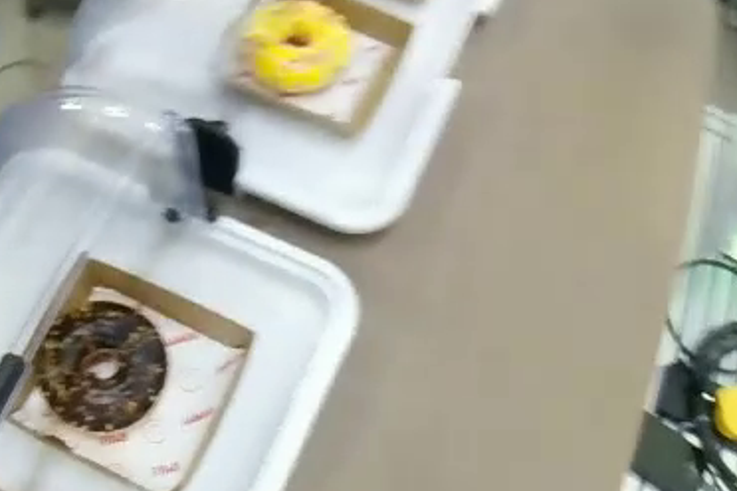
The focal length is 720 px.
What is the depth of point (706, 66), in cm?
69.6
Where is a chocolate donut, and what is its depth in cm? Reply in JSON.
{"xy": [102, 355], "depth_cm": 47.5}
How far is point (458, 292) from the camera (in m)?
0.56
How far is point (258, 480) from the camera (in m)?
0.48
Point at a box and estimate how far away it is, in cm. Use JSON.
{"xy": [343, 107], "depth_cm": 58.7}
